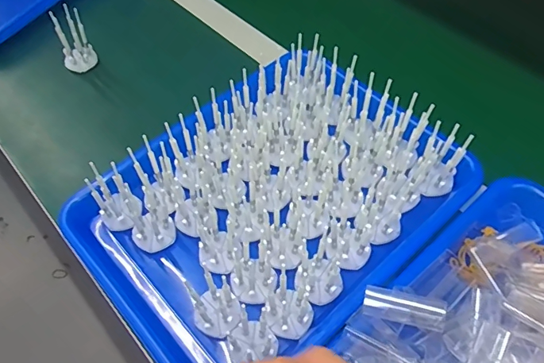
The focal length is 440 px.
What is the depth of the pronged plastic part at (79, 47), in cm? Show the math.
Edge pixels: (62, 4), (92, 70)
Actual size ≈ 8.6 cm
Apparent size = √((92 − 62)² + (70 − 4)²) = 72 px
Depth = focal length × actual size / apparent size = 440 × 8.6 / 72 = 52.6 cm
